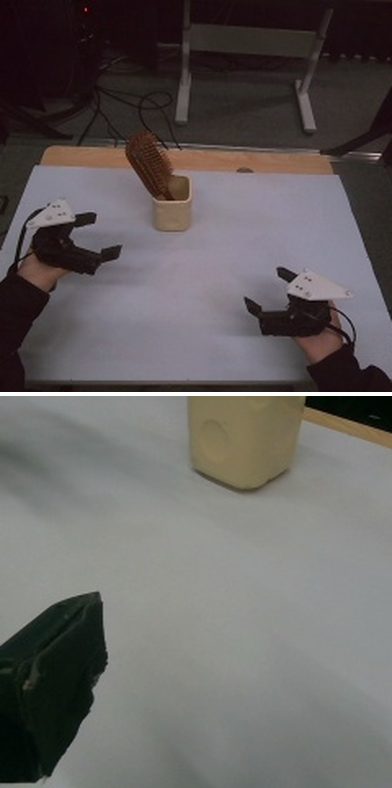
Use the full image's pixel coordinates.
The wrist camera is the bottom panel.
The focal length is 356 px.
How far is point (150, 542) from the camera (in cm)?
26.7
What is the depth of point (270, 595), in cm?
23.3
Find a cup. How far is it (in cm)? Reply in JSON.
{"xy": [245, 432], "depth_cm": 27.3}
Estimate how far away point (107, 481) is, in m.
0.325
